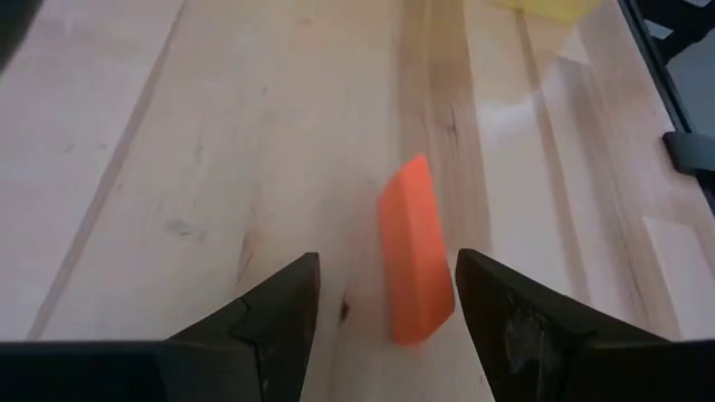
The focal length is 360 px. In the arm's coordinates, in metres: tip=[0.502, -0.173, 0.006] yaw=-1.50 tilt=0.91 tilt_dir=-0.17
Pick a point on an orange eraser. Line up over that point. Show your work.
Orange eraser: pixel (416, 256)
Going straight down, the gripper lands at: (385, 275)
Error right in the picture ≈ 0.005 m
Error up in the picture ≈ 0.003 m
Picture right, in the arm's axes = (cos(yaw), sin(yaw)) = (cos(-1.50), sin(-1.50)) = (0.071, -0.997)
Picture up, in the arm's axes = (-sin(yaw), cos(yaw)) = (0.997, 0.071)
Move = error right × picture right + error up × picture up = 0.005 × (0.071, -0.997) + 0.003 × (0.997, 0.071) = (0.003, -0.005) m
New position = tip + move = (0.502, -0.173) + (0.003, -0.005) = (0.505, -0.178) m
Distance to move = √(0.003² + (-0.005)²) = 0.006 m
Already lined up (within 0.02 m)? 0.006 < 0.02, so yes
